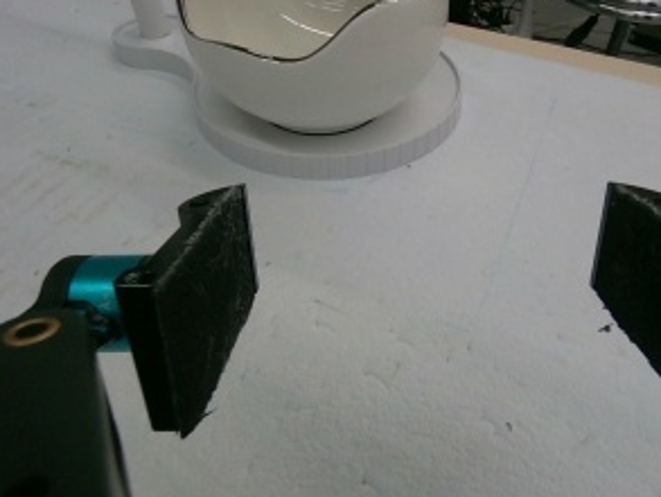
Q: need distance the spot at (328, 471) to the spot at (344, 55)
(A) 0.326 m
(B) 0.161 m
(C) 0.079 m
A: B
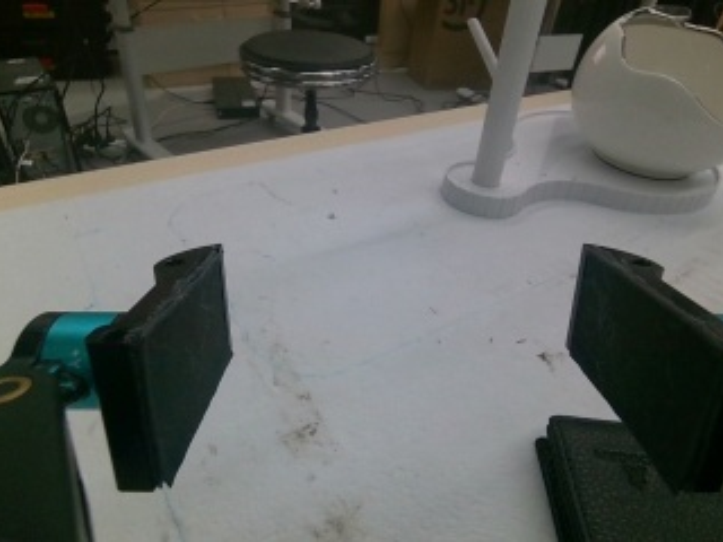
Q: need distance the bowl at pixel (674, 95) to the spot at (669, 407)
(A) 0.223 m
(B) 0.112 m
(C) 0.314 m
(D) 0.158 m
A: C
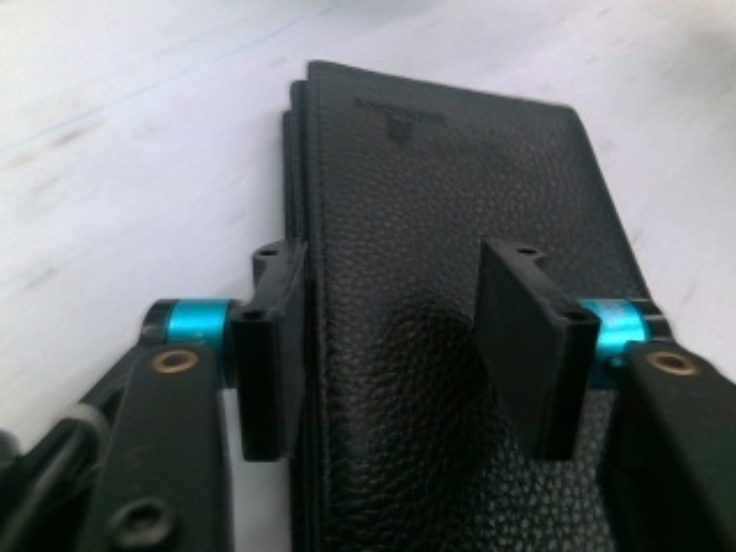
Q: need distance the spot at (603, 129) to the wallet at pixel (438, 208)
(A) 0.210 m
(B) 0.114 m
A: B
